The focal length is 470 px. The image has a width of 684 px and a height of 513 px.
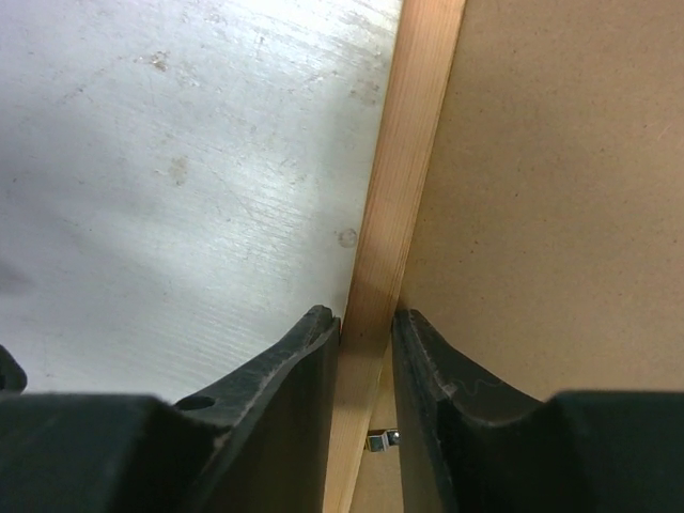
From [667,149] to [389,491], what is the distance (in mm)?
151

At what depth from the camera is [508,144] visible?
0.128 metres

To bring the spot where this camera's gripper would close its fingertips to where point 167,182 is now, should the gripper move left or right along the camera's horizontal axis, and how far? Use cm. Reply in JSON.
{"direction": "left", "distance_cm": 6.3}

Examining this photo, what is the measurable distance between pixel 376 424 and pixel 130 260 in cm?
10.3

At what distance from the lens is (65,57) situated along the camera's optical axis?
0.140 meters

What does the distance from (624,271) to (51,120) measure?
0.184m

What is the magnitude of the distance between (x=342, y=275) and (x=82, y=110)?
0.311 ft

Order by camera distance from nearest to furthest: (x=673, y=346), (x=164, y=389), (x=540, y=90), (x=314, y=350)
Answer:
(x=314, y=350) → (x=540, y=90) → (x=673, y=346) → (x=164, y=389)

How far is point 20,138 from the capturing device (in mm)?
150

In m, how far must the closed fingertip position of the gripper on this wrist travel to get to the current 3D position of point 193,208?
0.064

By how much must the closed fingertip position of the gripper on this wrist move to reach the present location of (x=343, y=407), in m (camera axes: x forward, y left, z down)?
(0.005, 0.006, 0.032)

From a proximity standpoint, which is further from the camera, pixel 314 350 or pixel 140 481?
pixel 314 350

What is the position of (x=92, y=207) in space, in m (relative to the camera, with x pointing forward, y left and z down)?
(0.157, 0.081, -0.016)

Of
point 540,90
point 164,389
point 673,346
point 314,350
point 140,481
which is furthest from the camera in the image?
point 164,389

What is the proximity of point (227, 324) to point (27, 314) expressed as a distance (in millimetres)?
73

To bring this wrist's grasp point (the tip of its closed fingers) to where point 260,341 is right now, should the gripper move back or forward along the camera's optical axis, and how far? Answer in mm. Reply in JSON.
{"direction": "forward", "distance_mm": 21}

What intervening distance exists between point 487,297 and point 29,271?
0.515 ft

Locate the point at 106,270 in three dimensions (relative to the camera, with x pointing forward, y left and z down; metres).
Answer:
(0.165, 0.081, 0.005)

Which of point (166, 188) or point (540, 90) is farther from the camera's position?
point (166, 188)

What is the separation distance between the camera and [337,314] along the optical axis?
0.163 meters

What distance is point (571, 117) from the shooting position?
0.410 ft

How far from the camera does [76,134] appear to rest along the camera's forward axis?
0.487ft

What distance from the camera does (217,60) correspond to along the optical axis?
13.7 centimetres

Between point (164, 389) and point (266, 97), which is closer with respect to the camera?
point (266, 97)

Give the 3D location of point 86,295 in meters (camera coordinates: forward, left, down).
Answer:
(0.169, 0.090, 0.014)

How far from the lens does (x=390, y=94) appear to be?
0.402 ft

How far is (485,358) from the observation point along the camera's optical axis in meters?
0.154
